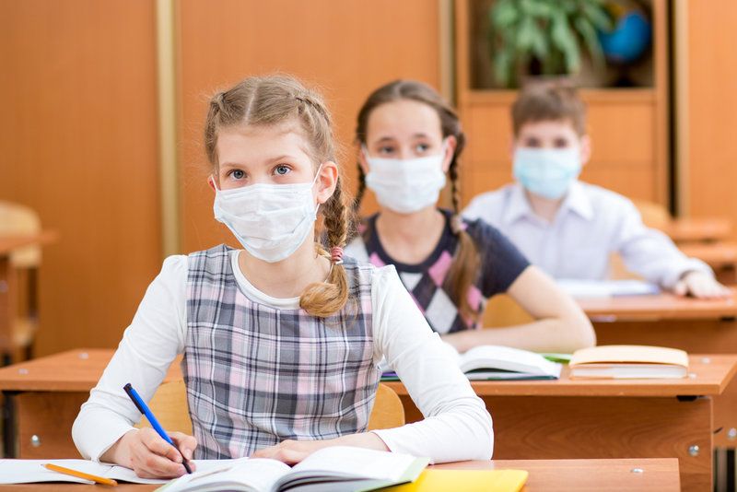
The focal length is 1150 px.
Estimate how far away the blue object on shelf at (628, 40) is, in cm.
547.7
